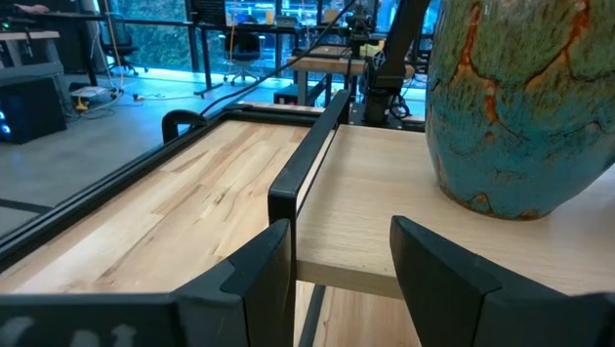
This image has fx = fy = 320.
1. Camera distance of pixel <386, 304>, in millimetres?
302 mm.
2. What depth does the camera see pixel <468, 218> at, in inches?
I'd estimate 6.5 in.
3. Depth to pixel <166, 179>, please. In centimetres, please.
Its depth is about 52.4 cm.
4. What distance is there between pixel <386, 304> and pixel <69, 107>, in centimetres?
Around 441.5 cm, point to point.
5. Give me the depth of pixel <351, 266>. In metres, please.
Approximately 0.131 m.
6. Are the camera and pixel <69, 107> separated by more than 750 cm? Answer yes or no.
no
